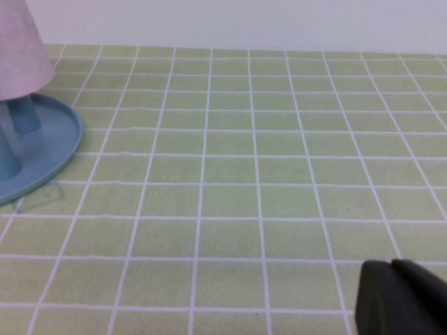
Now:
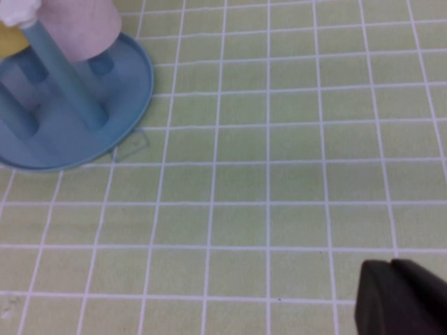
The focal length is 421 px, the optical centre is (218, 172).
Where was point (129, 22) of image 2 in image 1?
[67, 94]
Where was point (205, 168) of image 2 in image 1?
[125, 222]
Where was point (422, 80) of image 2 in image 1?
[356, 154]
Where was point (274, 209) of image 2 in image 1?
[203, 265]
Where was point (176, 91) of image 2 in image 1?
[104, 151]
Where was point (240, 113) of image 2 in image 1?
[172, 172]
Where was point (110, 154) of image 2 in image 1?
[13, 204]
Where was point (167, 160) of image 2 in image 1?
[81, 213]
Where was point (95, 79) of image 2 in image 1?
[16, 136]
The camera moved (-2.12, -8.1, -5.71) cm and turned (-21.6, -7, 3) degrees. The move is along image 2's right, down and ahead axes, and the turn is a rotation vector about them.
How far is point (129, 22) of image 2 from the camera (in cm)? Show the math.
Match in image 1: (67, 94)
Lens distortion: small
Corrected for the turn = (67, 94) rotated by (21.6, 7, -3) degrees = (97, -77)
Shift in y = -77 - 22 = -99 px
Pixels from centre = -77 - 172 = -249 px
Depth = (focal length * move down - pixels from centre * move ahead) / shift = (421 * (-8.1) - (-249) * (-5.71)) / (-99) = (-3410.1 - 1421.79) / (-99) = -4831.89 / (-99) = 48.8 cm
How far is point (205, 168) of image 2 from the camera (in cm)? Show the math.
Match in image 1: (125, 222)
Lens distortion: small
Corrected for the turn = (125, 222) rotated by (21.6, 7, -3) degrees = (175, 65)
Shift in y = 65 - 168 = -103 px
Pixels from centre = 65 - 172 = -107 px
Depth = (focal length * move down - pixels from centre * move ahead) / shift = (421 * (-8.1) - (-107) * (-5.71)) / (-103) = (-3410.1 - 610.97) / (-103) = -4021.07 / (-103) = 39.0 cm
